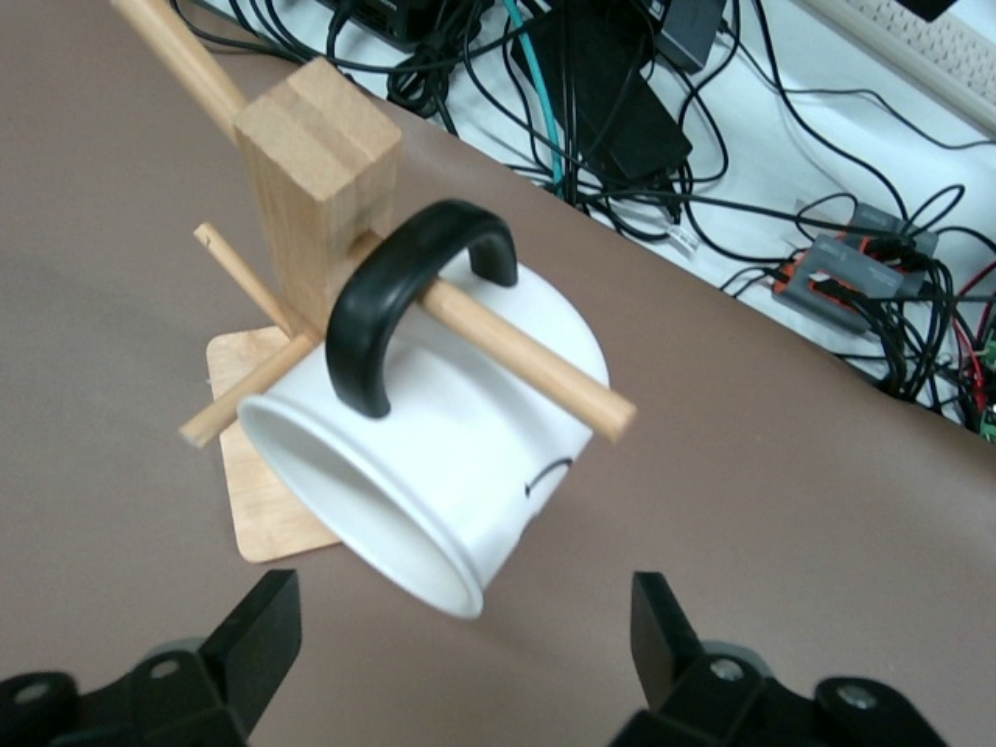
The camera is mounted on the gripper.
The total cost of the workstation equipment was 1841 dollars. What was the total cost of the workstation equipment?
The total cost of the workstation equipment was 1841 dollars.
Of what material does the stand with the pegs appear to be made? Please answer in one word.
Wood
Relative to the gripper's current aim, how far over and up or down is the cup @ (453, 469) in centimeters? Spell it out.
left zero centimetres and up four centimetres
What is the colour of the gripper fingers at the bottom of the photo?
Black
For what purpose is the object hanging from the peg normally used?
Holding drinks
